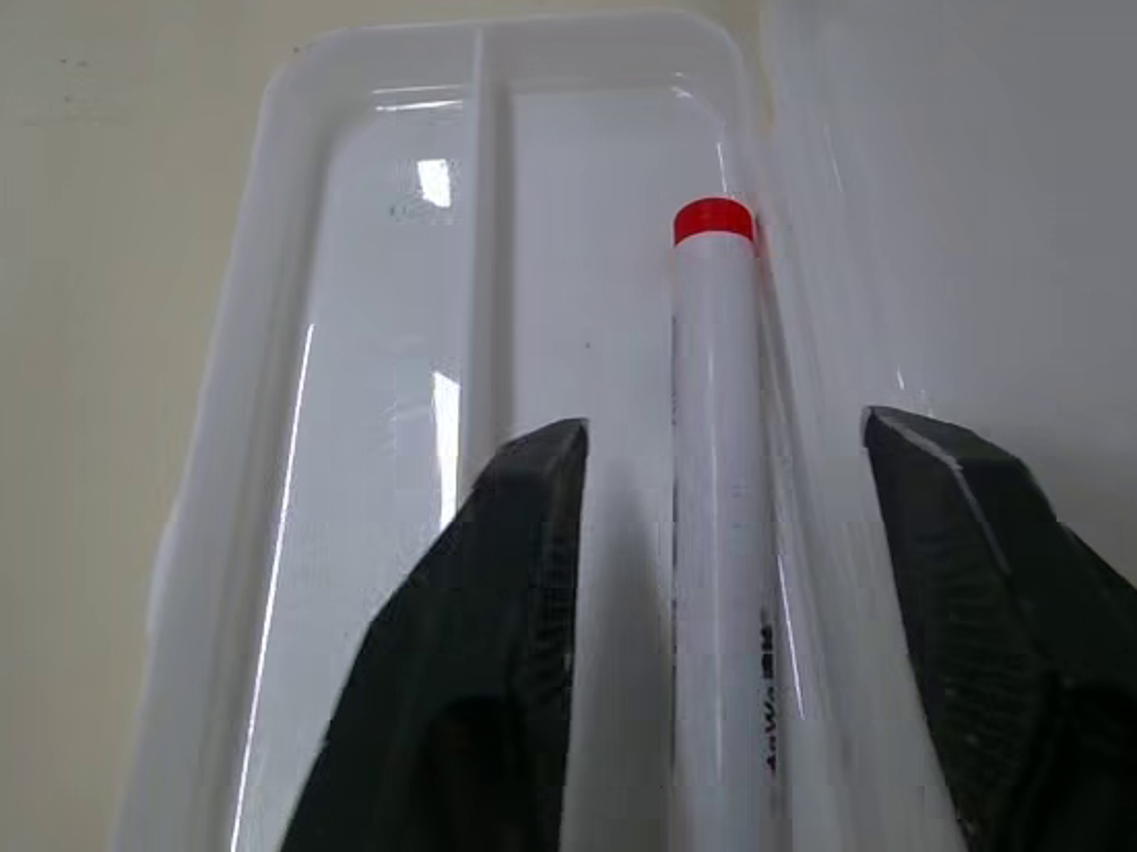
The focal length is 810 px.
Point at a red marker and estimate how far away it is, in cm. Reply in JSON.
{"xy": [723, 399], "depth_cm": 11.4}
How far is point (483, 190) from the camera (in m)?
0.15
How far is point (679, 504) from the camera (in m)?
0.11
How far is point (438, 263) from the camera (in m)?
0.14
